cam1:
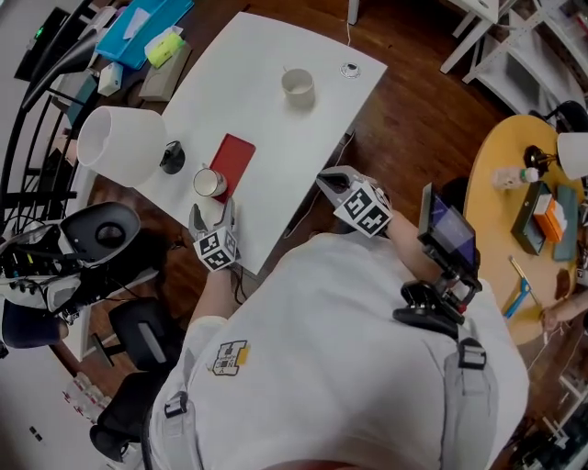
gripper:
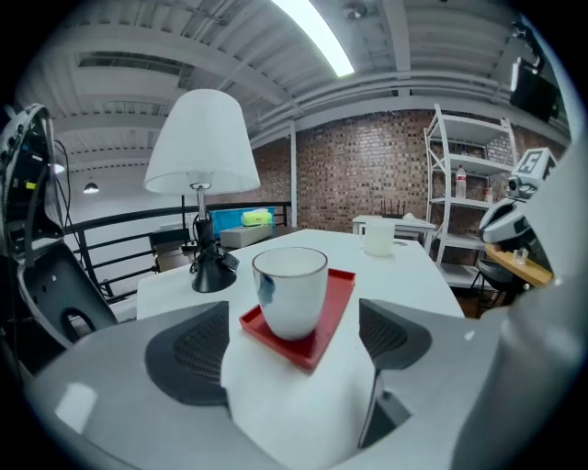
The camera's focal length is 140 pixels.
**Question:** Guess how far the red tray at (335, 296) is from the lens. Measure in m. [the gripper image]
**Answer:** 0.21 m

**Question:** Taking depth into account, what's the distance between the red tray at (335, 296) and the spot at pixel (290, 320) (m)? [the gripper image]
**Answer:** 0.12 m

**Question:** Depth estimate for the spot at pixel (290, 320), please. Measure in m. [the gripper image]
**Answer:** 0.12 m

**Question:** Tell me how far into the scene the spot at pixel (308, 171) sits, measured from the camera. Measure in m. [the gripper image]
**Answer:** 2.41 m

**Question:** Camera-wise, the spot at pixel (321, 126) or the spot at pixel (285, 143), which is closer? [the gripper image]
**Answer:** the spot at pixel (321, 126)

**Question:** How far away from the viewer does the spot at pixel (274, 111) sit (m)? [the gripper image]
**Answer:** 2.01 m

